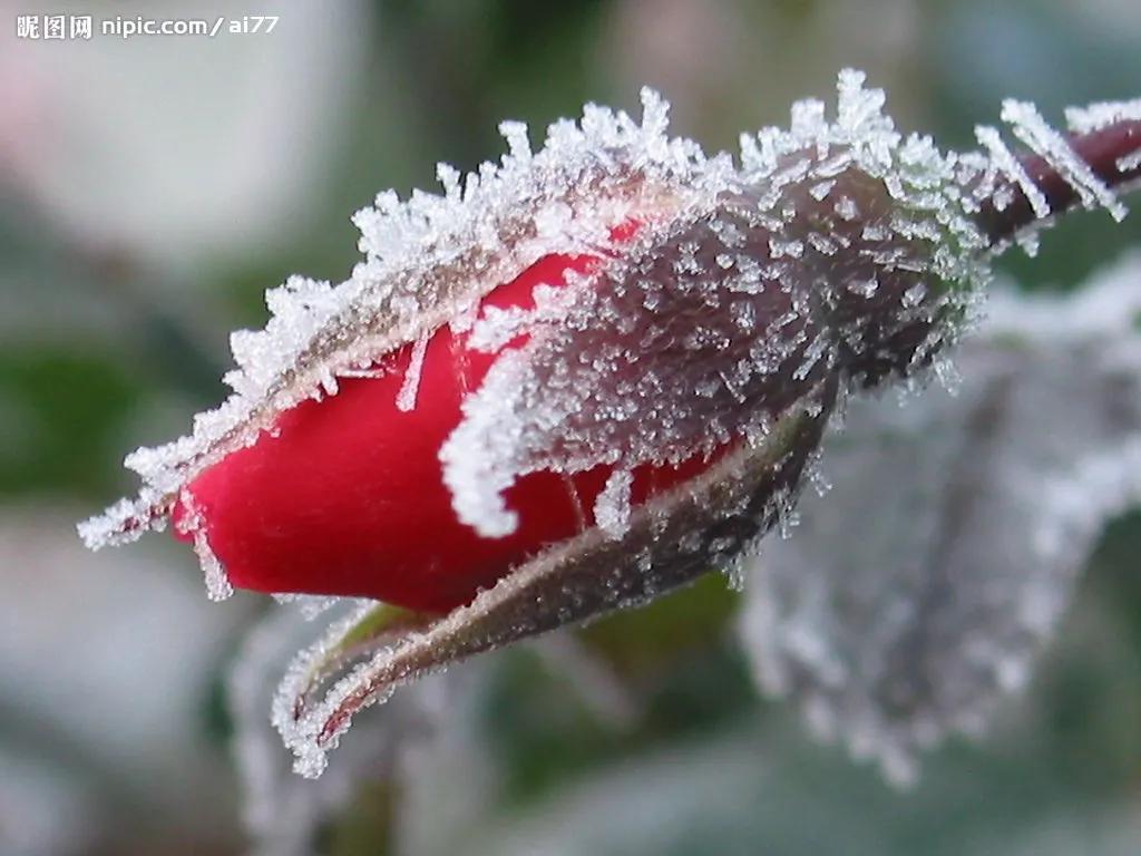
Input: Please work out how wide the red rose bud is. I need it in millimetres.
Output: 17 mm.
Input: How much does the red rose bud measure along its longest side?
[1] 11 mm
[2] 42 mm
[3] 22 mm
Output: [2] 42 mm
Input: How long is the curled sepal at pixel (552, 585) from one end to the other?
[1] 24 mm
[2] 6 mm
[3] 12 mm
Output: [1] 24 mm
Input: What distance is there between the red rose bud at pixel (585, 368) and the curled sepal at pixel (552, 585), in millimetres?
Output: 8 mm.
